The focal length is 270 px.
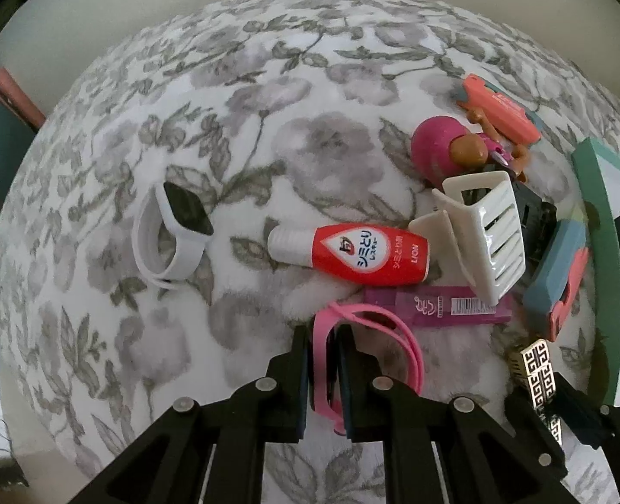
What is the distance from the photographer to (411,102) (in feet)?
0.53

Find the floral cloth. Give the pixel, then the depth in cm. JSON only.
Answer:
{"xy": [278, 98], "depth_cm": 17.6}

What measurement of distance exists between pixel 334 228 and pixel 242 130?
0.11 metres

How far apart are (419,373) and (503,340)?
5.7 cm

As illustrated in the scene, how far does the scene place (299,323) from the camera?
0.13 meters

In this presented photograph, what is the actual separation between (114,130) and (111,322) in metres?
0.20

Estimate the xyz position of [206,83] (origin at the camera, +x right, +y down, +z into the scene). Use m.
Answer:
(-0.096, -0.156, 0.196)

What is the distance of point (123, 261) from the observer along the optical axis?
153 millimetres

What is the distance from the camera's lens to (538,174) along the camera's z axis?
0.438 ft

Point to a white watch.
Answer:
(170, 232)

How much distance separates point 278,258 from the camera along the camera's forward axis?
13.0 cm

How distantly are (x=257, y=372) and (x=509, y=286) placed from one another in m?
0.13

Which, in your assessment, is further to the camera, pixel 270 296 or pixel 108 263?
pixel 108 263

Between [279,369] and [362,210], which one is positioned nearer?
[279,369]

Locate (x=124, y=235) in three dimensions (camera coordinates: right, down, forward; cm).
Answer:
(-13.4, -1.3, 15.9)

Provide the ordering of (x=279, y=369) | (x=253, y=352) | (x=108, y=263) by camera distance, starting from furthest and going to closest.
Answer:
(x=108, y=263) → (x=253, y=352) → (x=279, y=369)

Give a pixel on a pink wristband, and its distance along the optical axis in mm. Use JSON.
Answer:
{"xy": [367, 321], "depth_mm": 104}

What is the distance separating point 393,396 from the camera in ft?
0.22

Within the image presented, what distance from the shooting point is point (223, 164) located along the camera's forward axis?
0.16 m

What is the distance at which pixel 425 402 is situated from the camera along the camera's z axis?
6.7 centimetres
